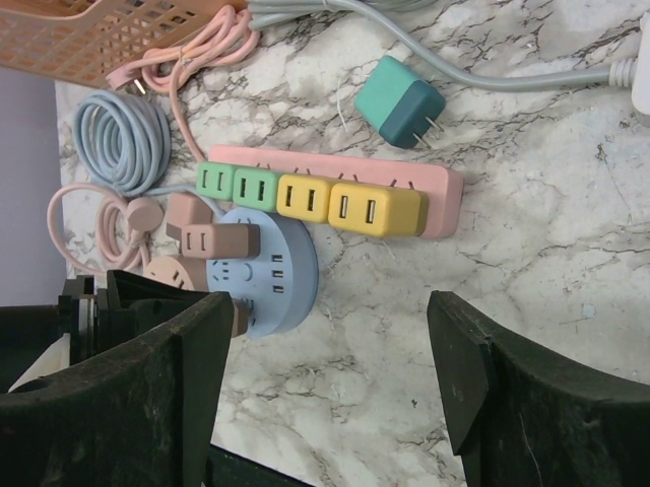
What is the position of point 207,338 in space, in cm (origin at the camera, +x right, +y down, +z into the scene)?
(-3.2, 2.6, 12.3)

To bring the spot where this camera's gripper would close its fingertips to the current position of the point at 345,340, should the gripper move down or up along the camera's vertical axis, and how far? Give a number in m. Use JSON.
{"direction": "down", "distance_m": 0.055}

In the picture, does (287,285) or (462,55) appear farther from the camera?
(287,285)

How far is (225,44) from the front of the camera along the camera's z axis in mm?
372

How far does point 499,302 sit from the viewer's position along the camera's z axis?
0.854ft

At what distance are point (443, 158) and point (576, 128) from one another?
0.258 feet

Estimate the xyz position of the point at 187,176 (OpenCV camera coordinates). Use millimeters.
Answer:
(-142, -70, 465)

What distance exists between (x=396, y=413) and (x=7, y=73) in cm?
72.8

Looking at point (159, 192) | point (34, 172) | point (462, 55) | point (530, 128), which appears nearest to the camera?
point (530, 128)

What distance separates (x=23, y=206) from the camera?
2.229 feet

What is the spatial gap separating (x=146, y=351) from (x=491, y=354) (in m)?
0.072

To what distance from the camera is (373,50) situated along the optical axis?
0.311 meters

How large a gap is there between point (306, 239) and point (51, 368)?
18.6 centimetres

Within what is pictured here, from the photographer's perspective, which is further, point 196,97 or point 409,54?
point 196,97

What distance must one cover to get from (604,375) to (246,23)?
1.239ft

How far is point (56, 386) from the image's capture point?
7.6 centimetres

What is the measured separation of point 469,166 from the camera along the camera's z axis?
269 mm

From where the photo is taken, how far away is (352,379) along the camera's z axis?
33.6 centimetres

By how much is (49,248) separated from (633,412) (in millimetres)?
802

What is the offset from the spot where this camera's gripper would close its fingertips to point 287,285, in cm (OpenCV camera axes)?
(-3.0, 1.2, 18.5)

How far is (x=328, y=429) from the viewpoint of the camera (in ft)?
1.163

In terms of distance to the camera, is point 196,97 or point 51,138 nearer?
point 196,97

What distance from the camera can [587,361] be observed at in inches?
9.07

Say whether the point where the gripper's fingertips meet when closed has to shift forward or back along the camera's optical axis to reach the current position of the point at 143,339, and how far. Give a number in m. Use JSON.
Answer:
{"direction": "back", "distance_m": 0.044}

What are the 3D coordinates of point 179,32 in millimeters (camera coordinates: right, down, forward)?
(-142, -206, 438)

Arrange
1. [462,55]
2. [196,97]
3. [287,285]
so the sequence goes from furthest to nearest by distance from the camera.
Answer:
[196,97] → [287,285] → [462,55]

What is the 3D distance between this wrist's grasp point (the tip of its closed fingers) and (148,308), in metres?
0.141
